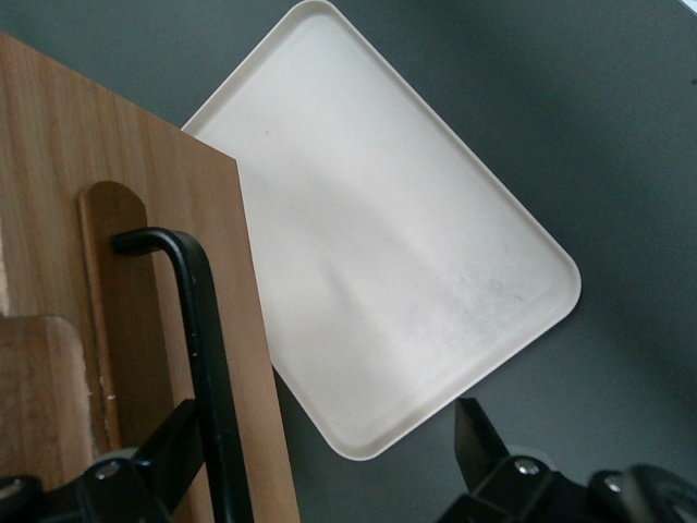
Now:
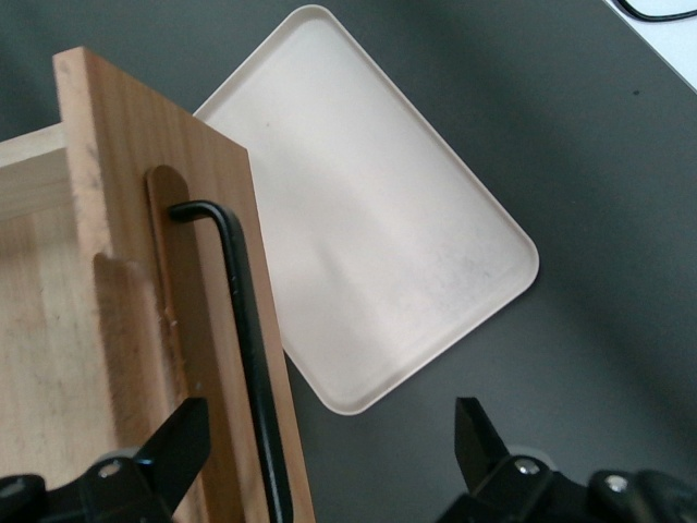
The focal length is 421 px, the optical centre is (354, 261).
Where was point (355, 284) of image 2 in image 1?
[366, 310]
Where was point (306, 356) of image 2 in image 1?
[311, 392]
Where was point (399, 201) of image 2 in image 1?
[414, 214]
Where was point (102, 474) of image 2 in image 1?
on the gripper
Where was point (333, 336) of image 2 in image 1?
[341, 368]
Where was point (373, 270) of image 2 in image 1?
[385, 294]
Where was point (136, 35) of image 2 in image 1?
[127, 40]
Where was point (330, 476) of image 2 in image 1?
out of view
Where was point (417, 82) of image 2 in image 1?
[433, 79]
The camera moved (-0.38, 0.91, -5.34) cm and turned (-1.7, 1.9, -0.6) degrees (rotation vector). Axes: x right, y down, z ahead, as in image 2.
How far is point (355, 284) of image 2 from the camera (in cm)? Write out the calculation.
Same point in image 1: (366, 310)
Lens distortion: small
With the camera's turn undone = (366, 310) rotated by (1.7, -1.9, 0.6) degrees = (352, 297)
Disparity in y = 297 − 284 = 13 px
Pixels from centre = 297 − 261 = 36 px
Depth = (focal length × move down − pixels from centre × move ahead) / disparity = (421 × 0.91 − 36 × (-5.34)) / 13 = (383.11 − (-192.24)) / 13 = 575.35 / 13 = 44.3 cm
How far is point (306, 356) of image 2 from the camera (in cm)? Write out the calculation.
Same point in image 1: (311, 392)
Lens distortion: small
With the camera's turn undone = (311, 392) rotated by (1.7, -1.9, 0.6) degrees = (296, 378)
Disparity in y = 378 − 356 = 22 px
Pixels from centre = 378 − 261 = 117 px
Depth = (focal length × move down − pixels from centre × move ahead) / disparity = (421 × 0.91 − 117 × (-5.34)) / 22 = (383.11 − (-624.78)) / 22 = 1007.89 / 22 = 45.8 cm
